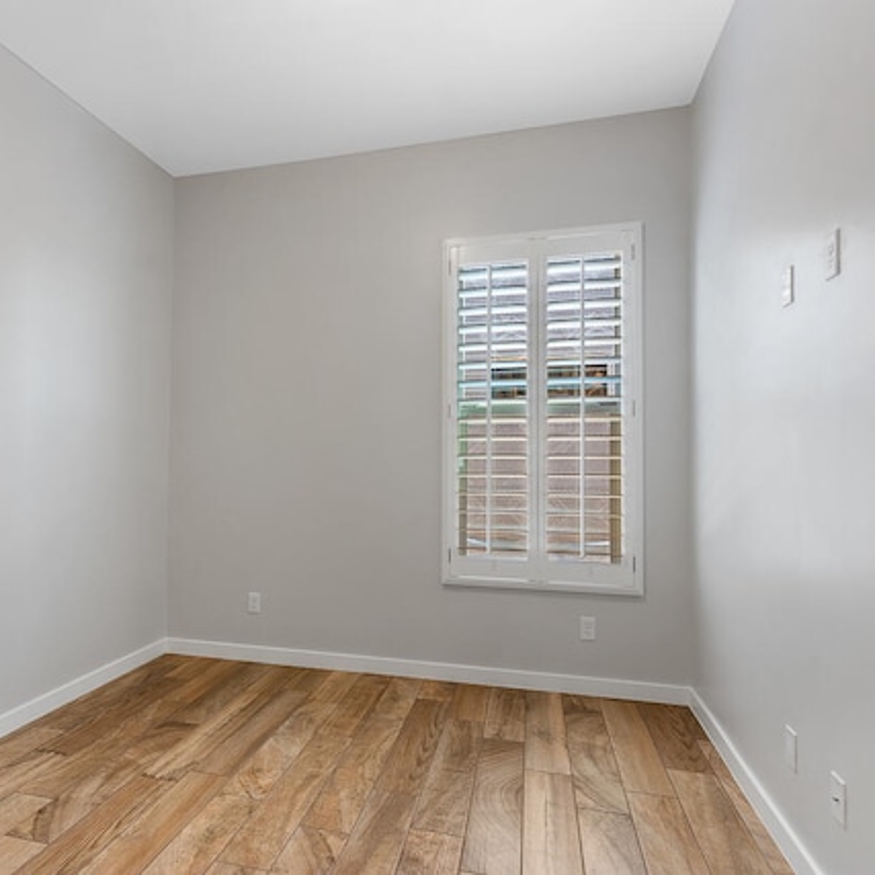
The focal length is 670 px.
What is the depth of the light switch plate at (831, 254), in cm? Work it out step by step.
Edge pixels: (833, 229), (832, 279)
Physical span ≈ 12.4 cm
Span in the image = √((833 − 832)² + (279 − 229)²) = 50 px
Distance from the camera = focal length × physical span / span in the image = 670 × 12.4 / 50 = 166.2 cm
